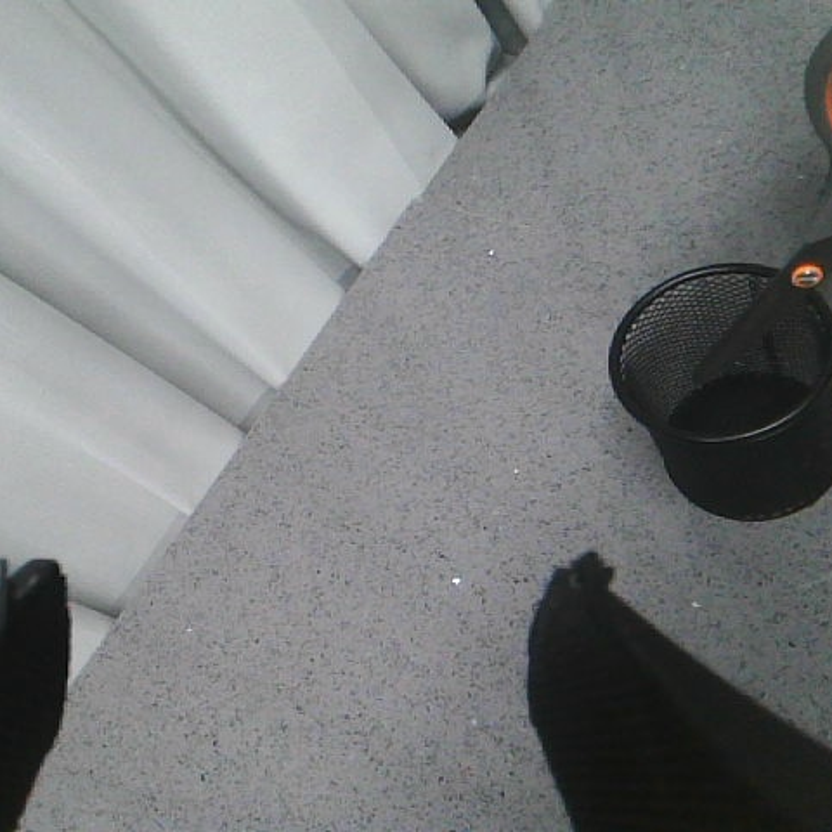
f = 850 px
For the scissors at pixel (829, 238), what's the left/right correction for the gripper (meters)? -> 0.203 m right.
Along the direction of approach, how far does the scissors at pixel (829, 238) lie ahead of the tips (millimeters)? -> 227 mm.
